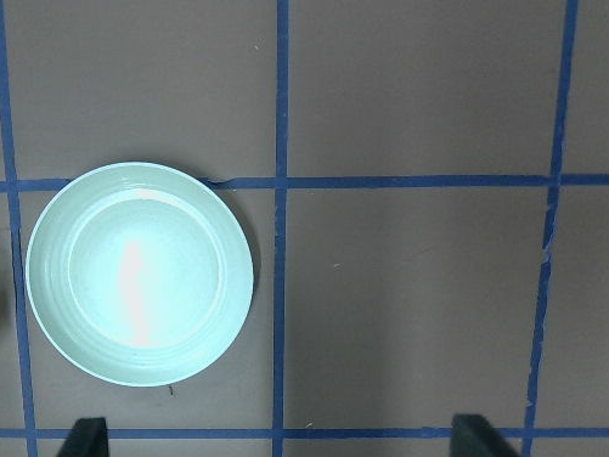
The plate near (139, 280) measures 7.7 inches across.
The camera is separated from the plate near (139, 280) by 20.2 inches.
